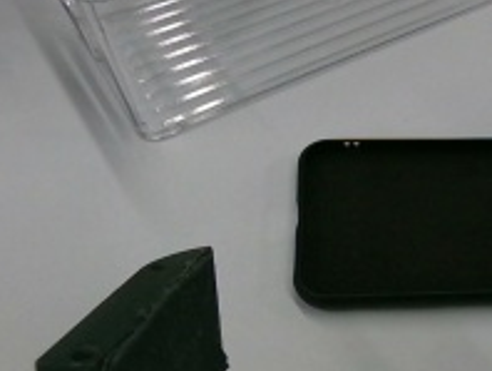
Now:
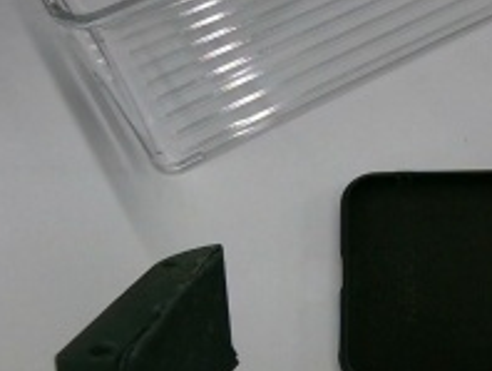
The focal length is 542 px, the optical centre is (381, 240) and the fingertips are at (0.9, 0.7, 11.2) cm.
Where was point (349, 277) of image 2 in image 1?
[304, 220]
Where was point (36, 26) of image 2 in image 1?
[34, 22]
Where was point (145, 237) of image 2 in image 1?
[131, 194]
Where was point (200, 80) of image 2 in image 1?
[179, 69]
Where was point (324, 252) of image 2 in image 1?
[283, 202]
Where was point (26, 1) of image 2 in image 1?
out of view
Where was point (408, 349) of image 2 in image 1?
[352, 275]
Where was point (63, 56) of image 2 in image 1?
[58, 44]
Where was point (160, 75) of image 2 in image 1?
[145, 64]
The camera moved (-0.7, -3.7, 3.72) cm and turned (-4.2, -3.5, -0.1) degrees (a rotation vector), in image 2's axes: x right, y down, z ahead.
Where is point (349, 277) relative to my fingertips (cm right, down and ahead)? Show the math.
Same point in image 1: (304, 220)
Lens distortion: small
Corrected for the turn = (304, 220) rotated by (4.2, 3.5, 0.1) degrees = (337, 180)
Disparity in y = 180 − 277 = -97 px
Pixels from centre = 180 − 240 = -60 px
Depth = (focal length × move down − pixels from centre × move ahead) ÷ disparity = (542 × (-3.7) − (-60) × 3.72) ÷ (-97) = (-2005.4 − (-223.2)) ÷ (-97) = -1782.2 ÷ (-97) = 18.4 cm
Right of the camera = (x − centre x) × depth ÷ focal length = (349 − 381) × 18.4 ÷ 542 = -1.1 cm
Down from the camera = (y − centre y) × depth ÷ focal length = (277 − 240) × 18.4 ÷ 542 = 1.3 cm
From the fingertips = (right, down, depth) − fingertips = (-1.1, 1.3, 18.4) − (0.9, 0.7, 11.2) = (-2.0, 0.6, 7.2) cm
Between the fingers? no
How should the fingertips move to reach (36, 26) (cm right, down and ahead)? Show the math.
Same point in image 1: (34, 22)
Lens distortion: small
Corrected for the turn = (34, 22) rotated by (4.2, 3.5, 0.1) degrees = (69, -17)
Disparity in y = -17 − 26 = -43 px
Pixels from centre = -17 − 240 = -257 px
Depth = (focal length × move down − pixels from centre × move ahead) ÷ disparity = (542 × (-3.7) − (-257) × 3.72) ÷ (-43) = (-2005.4 − (-956.04)) ÷ (-43) = -1049.36 ÷ (-43) = 24.4 cm
Right of the camera ≈ -15.7 cm
Down from the camera ≈ -9.8 cm
From the fingertips = (right, down, depth) − fingertips = (-15.7, -9.8, 24.4) − (0.9, 0.7, 11.2) = (-16.6, -10.5, 13.2) cm
Between the fingers? no
